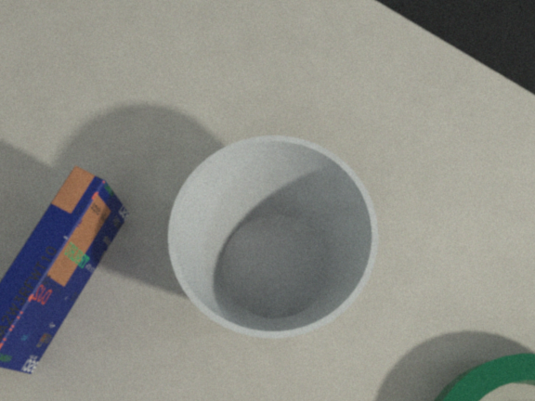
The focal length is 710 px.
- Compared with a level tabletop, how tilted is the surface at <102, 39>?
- 0°
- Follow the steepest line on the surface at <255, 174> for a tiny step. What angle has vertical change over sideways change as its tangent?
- 77°
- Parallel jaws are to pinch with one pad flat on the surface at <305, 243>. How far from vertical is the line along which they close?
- 0°
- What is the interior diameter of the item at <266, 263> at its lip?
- 8.1 centimeters
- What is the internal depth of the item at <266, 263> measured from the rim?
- 6.2 centimeters
